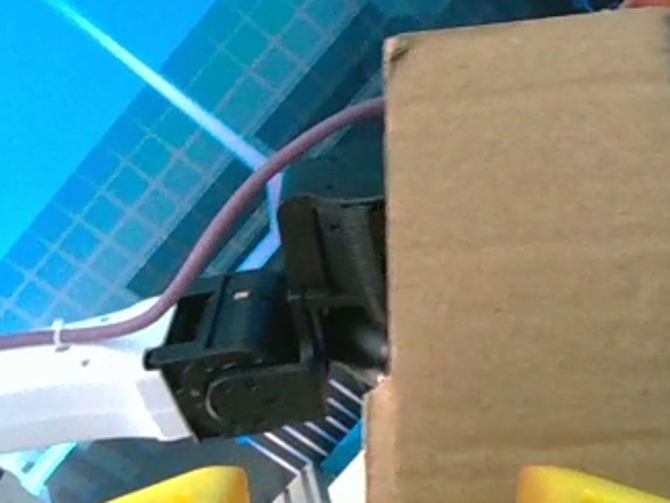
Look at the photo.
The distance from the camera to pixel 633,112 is 112 mm.
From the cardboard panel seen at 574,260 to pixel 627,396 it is 19 mm.
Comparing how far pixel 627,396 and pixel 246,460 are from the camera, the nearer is pixel 627,396.
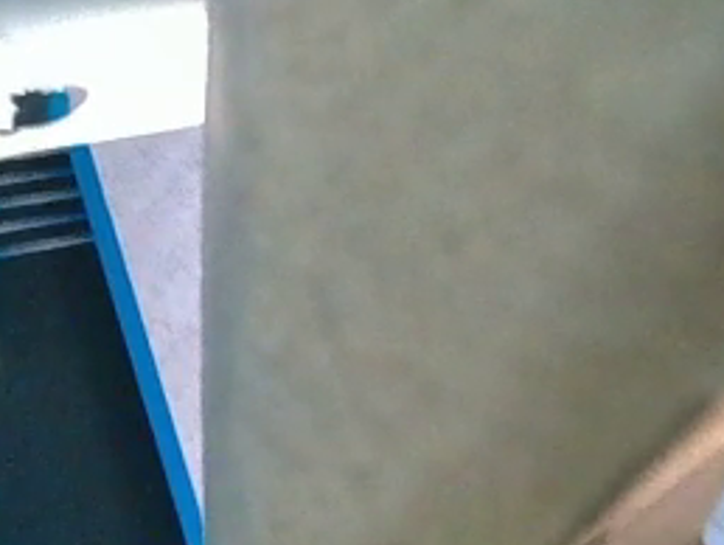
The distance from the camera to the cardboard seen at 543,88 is 51 mm.
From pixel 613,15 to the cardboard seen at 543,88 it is 4 mm.
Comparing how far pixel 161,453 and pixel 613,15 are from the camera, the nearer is pixel 613,15.
